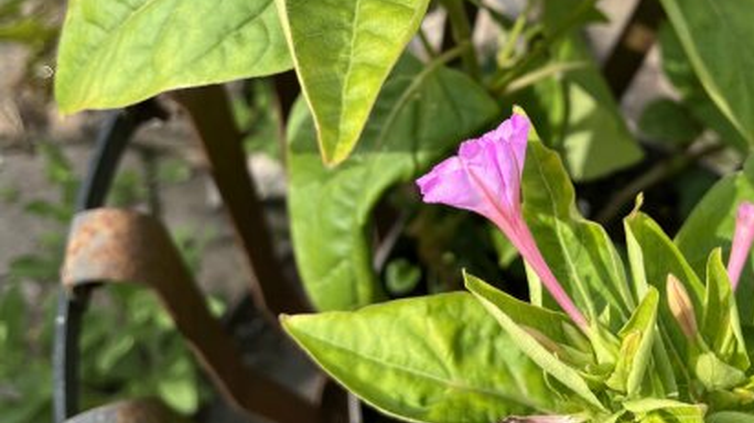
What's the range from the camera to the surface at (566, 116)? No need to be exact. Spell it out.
five hundred three millimetres
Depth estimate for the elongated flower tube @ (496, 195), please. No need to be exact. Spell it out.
three hundred forty-three millimetres
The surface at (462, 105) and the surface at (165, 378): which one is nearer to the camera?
the surface at (462, 105)
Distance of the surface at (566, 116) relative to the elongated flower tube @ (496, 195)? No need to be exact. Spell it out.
one hundred sixty-two millimetres
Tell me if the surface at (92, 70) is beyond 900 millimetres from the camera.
no
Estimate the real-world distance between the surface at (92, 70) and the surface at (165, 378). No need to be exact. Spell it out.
two hundred ninety-nine millimetres
